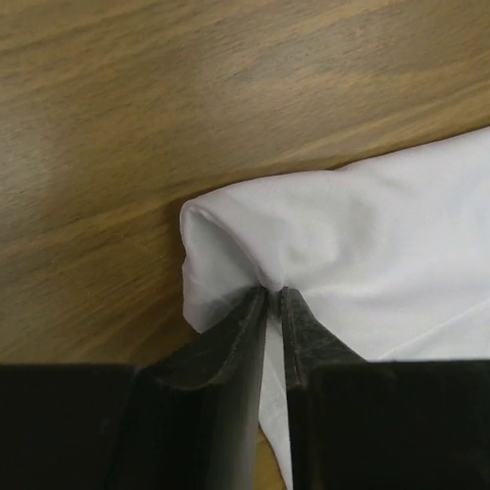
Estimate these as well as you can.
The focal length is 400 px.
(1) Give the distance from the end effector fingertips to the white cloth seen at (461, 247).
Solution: Approx. 91 mm.
